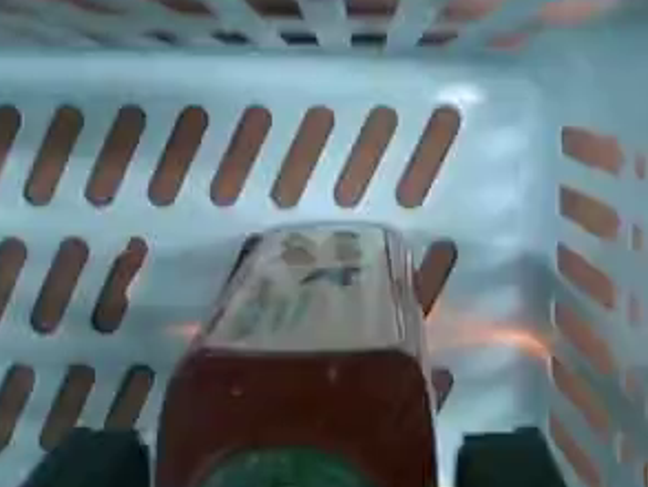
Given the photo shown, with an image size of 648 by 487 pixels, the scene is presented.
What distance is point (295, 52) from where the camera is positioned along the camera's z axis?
0.289 meters

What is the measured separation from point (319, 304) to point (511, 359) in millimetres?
127

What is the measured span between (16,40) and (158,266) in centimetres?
9.1

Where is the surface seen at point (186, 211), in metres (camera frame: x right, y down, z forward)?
(-0.048, -0.012, 0.305)

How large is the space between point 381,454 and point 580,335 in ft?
0.409

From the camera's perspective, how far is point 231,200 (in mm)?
304

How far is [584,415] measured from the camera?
0.856 ft

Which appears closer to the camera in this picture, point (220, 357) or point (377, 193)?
point (220, 357)

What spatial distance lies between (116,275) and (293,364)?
15.6 cm

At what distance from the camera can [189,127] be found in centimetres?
29.8

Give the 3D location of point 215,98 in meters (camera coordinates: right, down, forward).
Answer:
(-0.037, -0.050, 0.295)

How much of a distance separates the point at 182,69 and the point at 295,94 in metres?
0.040

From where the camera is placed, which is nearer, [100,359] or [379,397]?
[379,397]

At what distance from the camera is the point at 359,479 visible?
15.0 cm

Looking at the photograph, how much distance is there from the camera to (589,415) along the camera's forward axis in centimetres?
25.9

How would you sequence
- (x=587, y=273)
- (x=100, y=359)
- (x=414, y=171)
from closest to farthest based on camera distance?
(x=587, y=273) < (x=414, y=171) < (x=100, y=359)

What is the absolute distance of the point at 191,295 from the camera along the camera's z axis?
12.29 inches

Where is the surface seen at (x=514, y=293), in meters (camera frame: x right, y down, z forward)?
(0.068, 0.017, 0.304)

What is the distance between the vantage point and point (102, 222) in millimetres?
307

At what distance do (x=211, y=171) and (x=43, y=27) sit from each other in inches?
3.46

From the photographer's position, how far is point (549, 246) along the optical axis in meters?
0.288

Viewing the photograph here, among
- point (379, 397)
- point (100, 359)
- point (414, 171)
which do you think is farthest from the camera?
point (100, 359)

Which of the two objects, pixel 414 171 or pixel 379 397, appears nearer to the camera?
pixel 379 397
